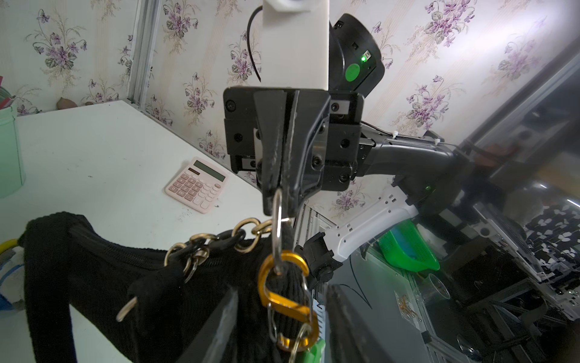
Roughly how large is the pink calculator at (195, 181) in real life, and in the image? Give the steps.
Real size ≈ 12.0 cm
Opposite edges: (179, 173), (219, 194)
Size in the image = √((219 - 179)² + (194 - 173)²) = 45 px
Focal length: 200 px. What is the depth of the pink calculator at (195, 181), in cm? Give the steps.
Depth = focal length · real size / size in the image = 200 · 12.0 / 45 = 53.3 cm
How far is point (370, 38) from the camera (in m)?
0.181
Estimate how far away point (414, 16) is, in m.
0.538
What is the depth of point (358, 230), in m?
0.440
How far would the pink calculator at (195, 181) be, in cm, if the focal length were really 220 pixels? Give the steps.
Depth = focal length · real size / size in the image = 220 · 12.0 / 45 = 58.7 cm
